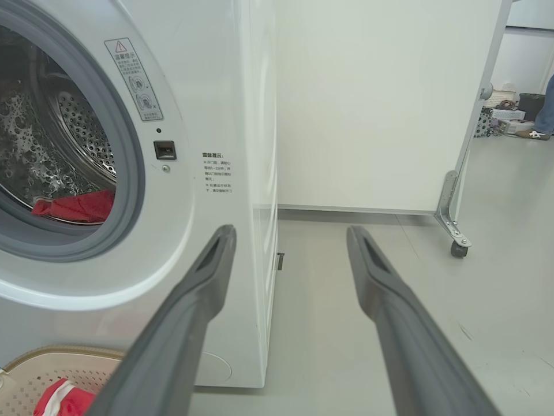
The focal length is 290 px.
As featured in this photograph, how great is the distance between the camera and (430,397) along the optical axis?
5.2 centimetres

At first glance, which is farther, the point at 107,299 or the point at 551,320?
the point at 551,320

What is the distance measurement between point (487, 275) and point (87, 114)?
43.10 inches

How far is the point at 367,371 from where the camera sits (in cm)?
54.7

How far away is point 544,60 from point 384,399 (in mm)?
3217

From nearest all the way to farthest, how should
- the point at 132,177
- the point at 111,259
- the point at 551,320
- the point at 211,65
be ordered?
1. the point at 211,65
2. the point at 132,177
3. the point at 111,259
4. the point at 551,320

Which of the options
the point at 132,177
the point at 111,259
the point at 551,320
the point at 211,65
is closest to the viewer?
the point at 211,65

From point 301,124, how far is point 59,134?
1.980 ft

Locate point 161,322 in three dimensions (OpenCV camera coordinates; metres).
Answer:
(-0.027, 0.026, 0.065)

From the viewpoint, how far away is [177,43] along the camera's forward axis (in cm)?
24.0

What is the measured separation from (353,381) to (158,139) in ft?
1.759

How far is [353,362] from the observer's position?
566 mm

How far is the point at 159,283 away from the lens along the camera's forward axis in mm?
372

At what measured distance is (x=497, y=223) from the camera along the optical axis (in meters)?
1.026

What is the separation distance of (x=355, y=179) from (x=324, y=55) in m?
0.388

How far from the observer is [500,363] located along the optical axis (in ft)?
1.835

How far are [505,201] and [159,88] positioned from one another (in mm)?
1423

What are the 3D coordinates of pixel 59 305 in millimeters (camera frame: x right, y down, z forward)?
(-320, 144, 412)

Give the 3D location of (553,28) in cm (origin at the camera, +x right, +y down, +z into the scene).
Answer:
(231.1, -150.5, 220.0)

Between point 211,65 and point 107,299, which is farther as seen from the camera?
point 107,299

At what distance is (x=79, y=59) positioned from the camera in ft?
0.850

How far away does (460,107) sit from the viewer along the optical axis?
2.604ft

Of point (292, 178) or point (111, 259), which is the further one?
point (292, 178)
